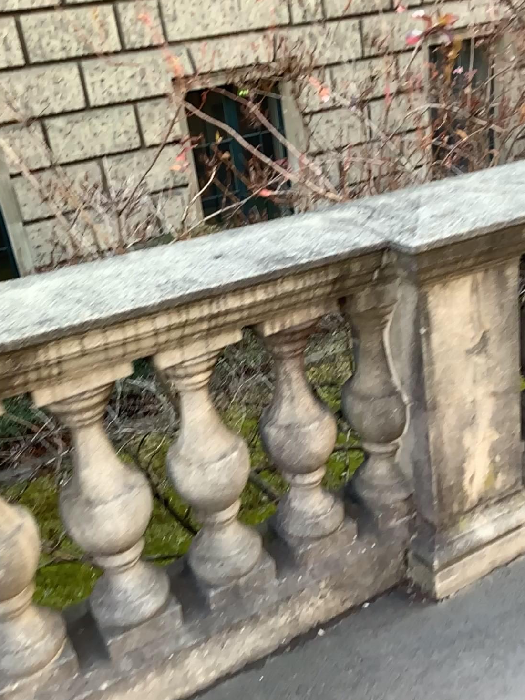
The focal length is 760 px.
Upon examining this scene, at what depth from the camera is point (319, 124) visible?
2699 mm

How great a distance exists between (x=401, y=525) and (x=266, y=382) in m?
0.70

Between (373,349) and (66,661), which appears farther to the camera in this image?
(373,349)

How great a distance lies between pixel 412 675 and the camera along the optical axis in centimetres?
188

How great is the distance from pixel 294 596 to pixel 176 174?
124cm

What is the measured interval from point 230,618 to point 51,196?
1262mm

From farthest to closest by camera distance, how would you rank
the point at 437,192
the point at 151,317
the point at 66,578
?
the point at 66,578
the point at 437,192
the point at 151,317

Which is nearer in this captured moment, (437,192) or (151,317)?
(151,317)

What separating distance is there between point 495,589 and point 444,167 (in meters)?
1.23

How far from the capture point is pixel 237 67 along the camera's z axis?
2343 millimetres

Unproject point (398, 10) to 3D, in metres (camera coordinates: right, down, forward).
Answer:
(0.55, -1.37, 2.98)

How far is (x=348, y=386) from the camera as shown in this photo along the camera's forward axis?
2035 mm

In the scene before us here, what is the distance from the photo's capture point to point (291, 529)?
1.99 metres

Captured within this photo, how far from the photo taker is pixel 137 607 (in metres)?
1.80

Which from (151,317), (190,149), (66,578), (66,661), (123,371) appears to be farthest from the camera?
(190,149)

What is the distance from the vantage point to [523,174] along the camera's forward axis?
2.00m

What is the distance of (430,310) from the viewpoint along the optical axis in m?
1.83

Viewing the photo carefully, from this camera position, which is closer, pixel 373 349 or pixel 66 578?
pixel 373 349

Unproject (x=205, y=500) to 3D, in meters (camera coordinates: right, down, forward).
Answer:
(-0.13, 0.35, 1.81)

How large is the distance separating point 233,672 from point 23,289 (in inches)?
43.4

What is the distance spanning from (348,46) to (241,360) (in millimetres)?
1330

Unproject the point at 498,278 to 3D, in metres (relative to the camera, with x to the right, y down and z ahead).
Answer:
(0.61, -0.18, 1.93)

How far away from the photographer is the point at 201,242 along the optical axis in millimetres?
1731
